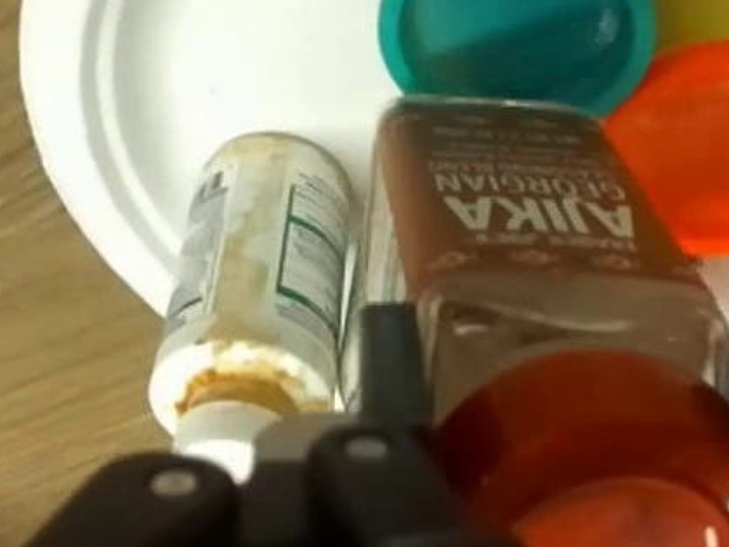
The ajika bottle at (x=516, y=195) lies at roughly 19.0cm from the camera.
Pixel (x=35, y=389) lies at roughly 42.2cm from the camera.
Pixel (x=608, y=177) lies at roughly 20.0cm from the camera.
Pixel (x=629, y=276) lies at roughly 17.1cm from the camera.
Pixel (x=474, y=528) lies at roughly 10.8cm from the camera.
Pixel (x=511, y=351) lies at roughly 15.9cm from the camera.
